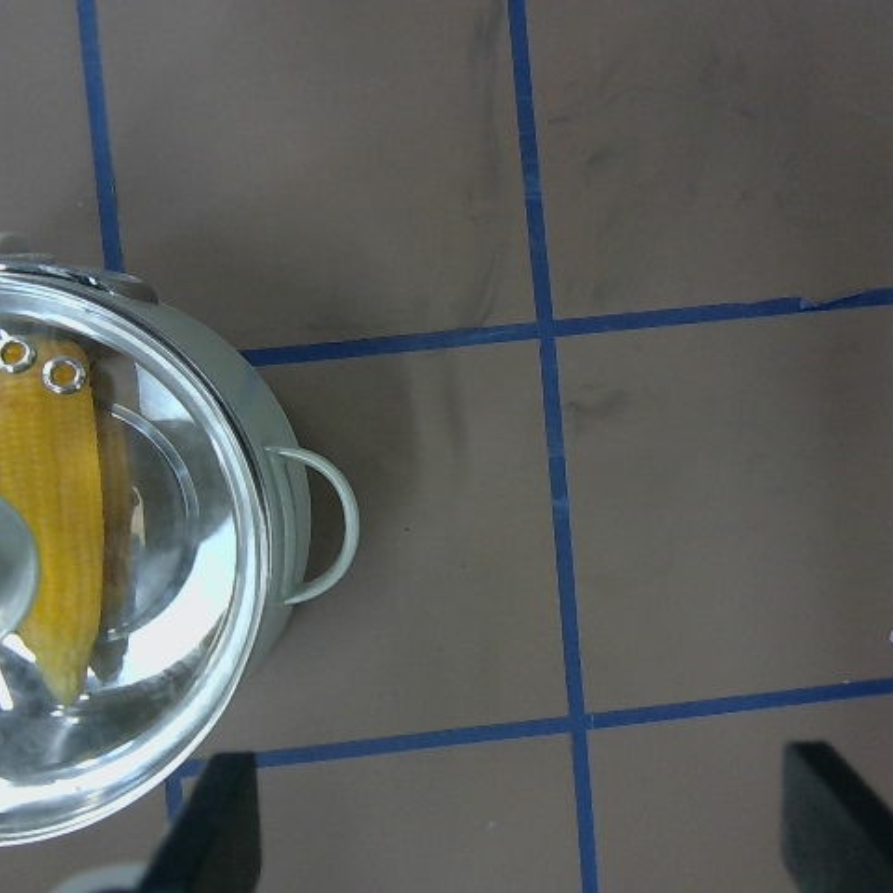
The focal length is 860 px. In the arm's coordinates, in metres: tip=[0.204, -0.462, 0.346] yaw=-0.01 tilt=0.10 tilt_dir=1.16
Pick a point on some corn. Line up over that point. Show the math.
Corn: pixel (41, 432)
Where the gripper would land: (449, 543)
Error right in the image ≈ -0.193 m
Error up in the image ≈ 0.067 m
Image right, in the arm's axes = (cos(yaw), sin(yaw)) = (cos(-0.01), sin(-0.01)) = (1.000, -0.010)
Image up, in the arm's axes = (-sin(yaw), cos(yaw)) = (0.010, 1.000)
Move = error right · image right + error up · image up = -0.193 · (1.000, -0.010) + 0.067 · (0.010, 1.000) = (-0.192, 0.069) m
Target = tip + move = (0.204, -0.462) + (-0.192, 0.069) = (0.012, -0.393) m
Distance to move = √((-0.192)² + 0.069²) = 0.204 m
Lined up already (within 0.02 m)? 0.204 ≥ 0.02, so no
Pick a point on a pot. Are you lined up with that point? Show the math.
Pot: pixel (79, 479)
Where the gripper would land: (449, 543)
Error right in the image ≈ -0.179 m
Error up in the image ≈ 0.044 m
Image right, in the arm's axes = (cos(yaw), sin(yaw)) = (cos(-0.01), sin(-0.01)) = (1.000, -0.010)
Image up, in the arm's axes = (-sin(yaw), cos(yaw)) = (0.010, 1.000)
Move = error right · image right + error up · image up = -0.179 · (1.000, -0.010) + 0.044 · (0.010, 1.000) = (-0.179, 0.046) m
Target = tip + move = (0.204, -0.462) + (-0.179, 0.046) = (0.025, -0.416) m
Distance to move = √((-0.179)² + 0.046²) = 0.185 m
Lined up (within 0.02 m)? 0.185 ≥ 0.02, so no
